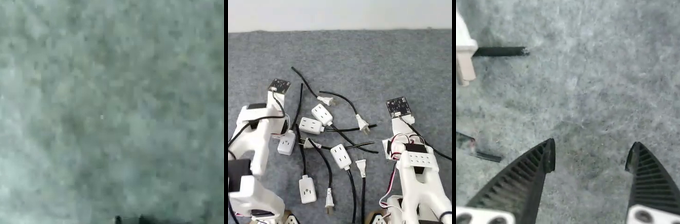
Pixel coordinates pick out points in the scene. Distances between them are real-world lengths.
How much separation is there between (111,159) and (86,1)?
38mm

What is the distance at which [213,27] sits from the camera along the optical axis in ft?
0.351

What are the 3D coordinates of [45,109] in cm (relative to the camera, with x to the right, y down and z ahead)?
(-1.6, 0.0, 11.6)

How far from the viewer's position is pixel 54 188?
0.389 ft

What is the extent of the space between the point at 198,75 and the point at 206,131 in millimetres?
14

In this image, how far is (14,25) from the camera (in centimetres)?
11.3

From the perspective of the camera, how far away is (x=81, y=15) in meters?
0.111

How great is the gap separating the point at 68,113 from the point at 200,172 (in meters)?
0.036

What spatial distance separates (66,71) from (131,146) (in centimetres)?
2.4

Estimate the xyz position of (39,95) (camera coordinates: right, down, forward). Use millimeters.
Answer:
(-17, -4, 115)

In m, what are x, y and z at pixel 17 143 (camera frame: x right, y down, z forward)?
(-0.023, 0.008, 0.118)

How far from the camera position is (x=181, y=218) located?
0.115m

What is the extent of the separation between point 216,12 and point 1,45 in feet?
0.166

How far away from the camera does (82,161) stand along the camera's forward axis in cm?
11.6

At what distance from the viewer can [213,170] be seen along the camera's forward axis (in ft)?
0.368

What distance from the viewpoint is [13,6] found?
0.112 meters

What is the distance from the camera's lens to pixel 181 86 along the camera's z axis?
11.0 cm

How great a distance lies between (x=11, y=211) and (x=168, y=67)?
54 millimetres
